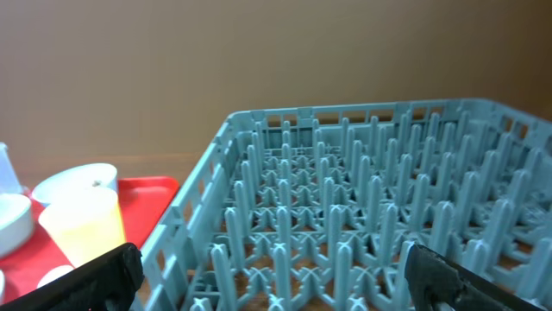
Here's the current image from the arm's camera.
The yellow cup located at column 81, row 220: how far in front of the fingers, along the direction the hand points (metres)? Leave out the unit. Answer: 0.188
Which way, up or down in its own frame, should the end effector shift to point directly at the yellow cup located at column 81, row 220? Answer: down
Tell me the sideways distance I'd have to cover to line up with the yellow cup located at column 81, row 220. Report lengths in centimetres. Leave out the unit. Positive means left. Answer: +22.4
